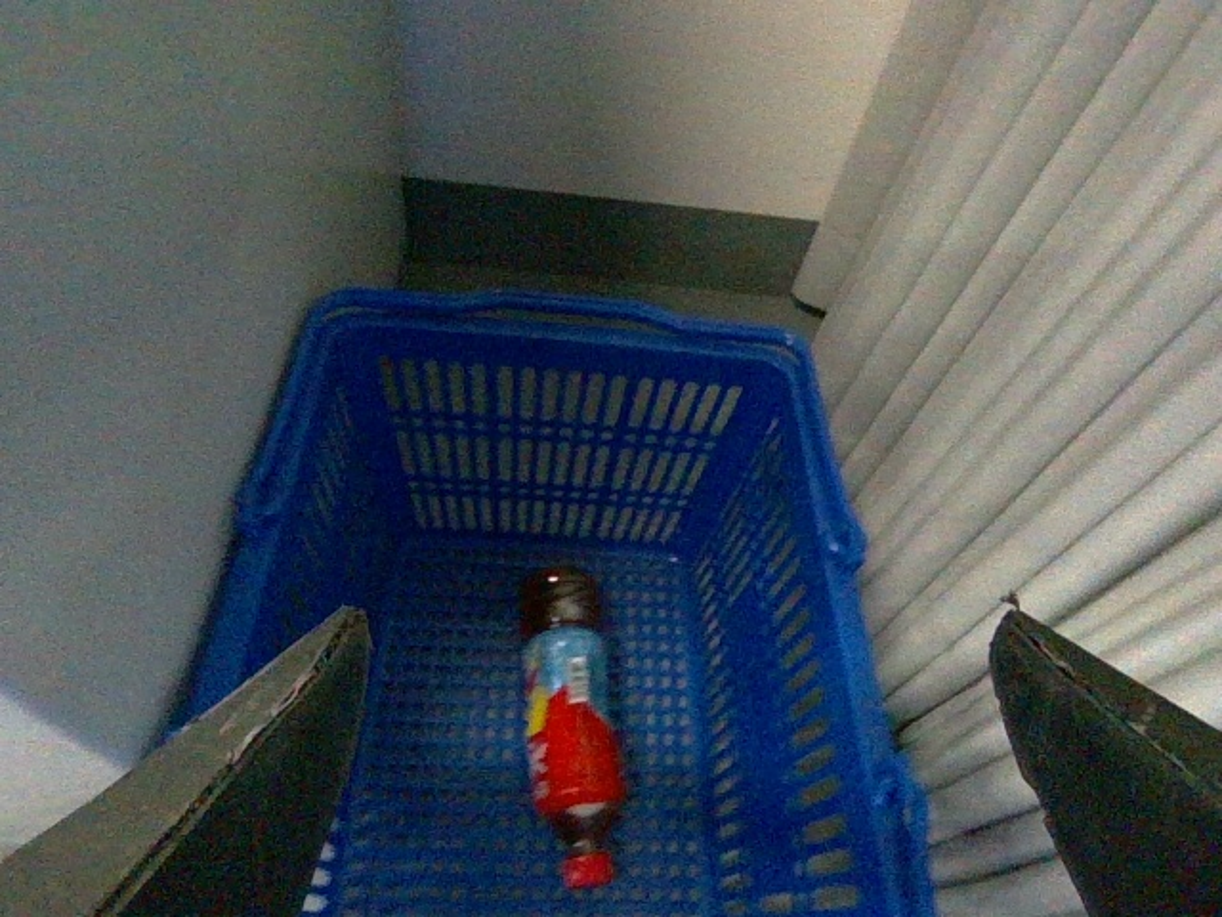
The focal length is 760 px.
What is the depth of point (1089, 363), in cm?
38.3
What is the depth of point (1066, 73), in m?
0.403
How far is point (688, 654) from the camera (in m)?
0.632
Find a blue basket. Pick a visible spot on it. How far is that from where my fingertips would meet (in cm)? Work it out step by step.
Where the fingertips would meet: pixel (671, 638), depth ~ 10.0 cm
Blue basket: pixel (461, 444), depth ~ 56.3 cm
Forward = object depth - fingertip depth = 56.3 - 10.0 = 46.3 cm
Right of the fingertips ~ -11.9 cm
Down from the fingertips ~ -4.0 cm
Total distance = sqrt(forward**2 + right**2 + down**2) = sqrt(46.3**2 + (-11.9)**2 + (-4.0)**2) = 48.0 cm
